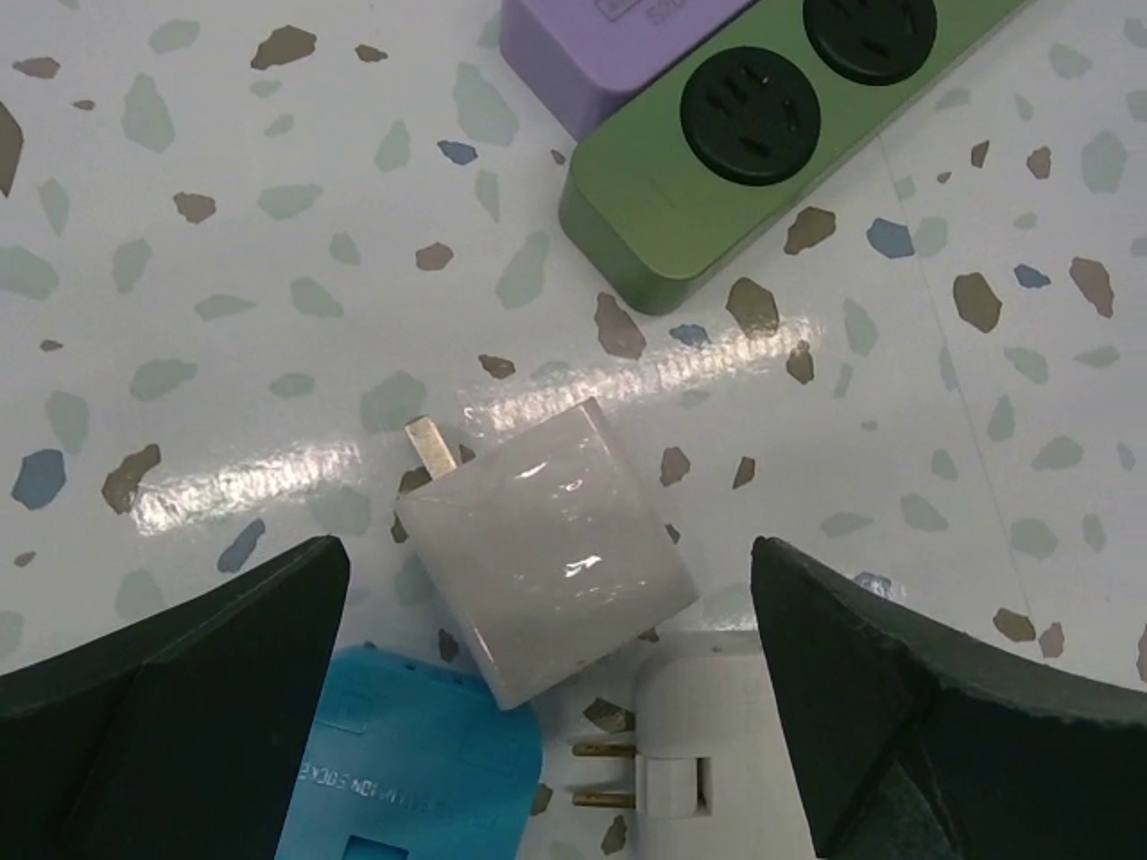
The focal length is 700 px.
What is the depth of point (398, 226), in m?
0.194
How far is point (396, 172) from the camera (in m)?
0.196
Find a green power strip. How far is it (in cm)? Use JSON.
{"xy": [655, 219], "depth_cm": 17.3}
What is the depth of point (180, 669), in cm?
8.6
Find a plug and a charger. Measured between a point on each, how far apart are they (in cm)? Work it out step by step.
Plug: at (543, 545), depth ~ 16.1 cm
Charger: at (719, 796), depth ~ 17.4 cm
Offset across the image ~ 7.8 cm
Depth offset = 17.4 - 16.1 = 1.3 cm
Distance = sqrt(offset across the image**2 + depth offset**2) = sqrt(7.8**2 + 1.3**2) = 7.9 cm
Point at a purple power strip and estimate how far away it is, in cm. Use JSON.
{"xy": [586, 54], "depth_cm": 17.3}
